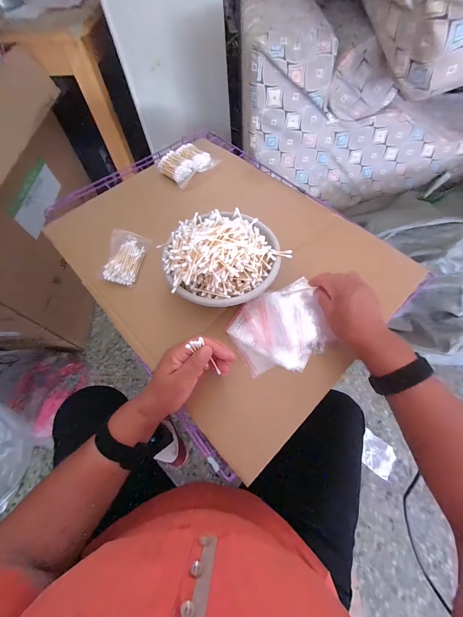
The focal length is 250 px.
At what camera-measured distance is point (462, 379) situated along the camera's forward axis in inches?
36.73

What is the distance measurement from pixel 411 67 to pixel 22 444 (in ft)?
4.552

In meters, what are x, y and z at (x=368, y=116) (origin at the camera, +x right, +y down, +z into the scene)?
(0.355, -0.498, 0.647)

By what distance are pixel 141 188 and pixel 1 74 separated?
0.523 meters

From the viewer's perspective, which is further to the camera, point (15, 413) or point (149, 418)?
point (15, 413)

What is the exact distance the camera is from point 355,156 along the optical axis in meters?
0.727

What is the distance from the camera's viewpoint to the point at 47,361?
2.822 feet

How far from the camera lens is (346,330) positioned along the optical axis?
33.8cm

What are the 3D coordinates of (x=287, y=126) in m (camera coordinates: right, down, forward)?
(0.147, -0.478, 0.654)

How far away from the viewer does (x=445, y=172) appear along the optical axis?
0.781 meters

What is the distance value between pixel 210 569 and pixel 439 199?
100.5 cm

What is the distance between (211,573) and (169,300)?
1.128 ft

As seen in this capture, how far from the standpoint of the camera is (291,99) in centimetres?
60.1

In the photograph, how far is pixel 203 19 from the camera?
30.71 inches

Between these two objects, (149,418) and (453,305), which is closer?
(149,418)

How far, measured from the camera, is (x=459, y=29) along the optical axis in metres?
0.411

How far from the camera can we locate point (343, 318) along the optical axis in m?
0.342

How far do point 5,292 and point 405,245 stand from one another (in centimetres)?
118.0

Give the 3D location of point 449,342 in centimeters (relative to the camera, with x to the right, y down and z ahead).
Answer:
(65.2, 10.1, 74.8)

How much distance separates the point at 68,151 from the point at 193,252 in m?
1.067

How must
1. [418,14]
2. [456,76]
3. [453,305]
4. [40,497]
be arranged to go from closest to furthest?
[40,497]
[418,14]
[456,76]
[453,305]

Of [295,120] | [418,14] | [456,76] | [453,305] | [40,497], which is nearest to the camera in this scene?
[40,497]

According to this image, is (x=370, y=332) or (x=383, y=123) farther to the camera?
(x=383, y=123)
